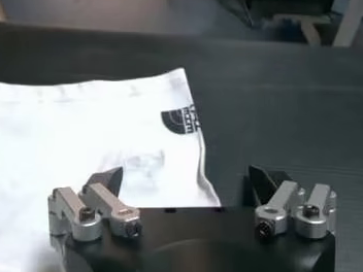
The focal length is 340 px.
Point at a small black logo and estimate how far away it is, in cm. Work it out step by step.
Pixel: (179, 119)
Edge pixels: (164, 125), (197, 117)
Size in the image = √((197 - 164)² + (125 - 117)²) = 34 px
True size ≈ 2.6 cm
Distance from the camera = focal length × true size / size in the image = 340 × 2.6 / 34 = 26.0 cm
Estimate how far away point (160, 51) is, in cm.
32.2
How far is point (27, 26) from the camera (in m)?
0.353
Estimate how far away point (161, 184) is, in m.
0.213
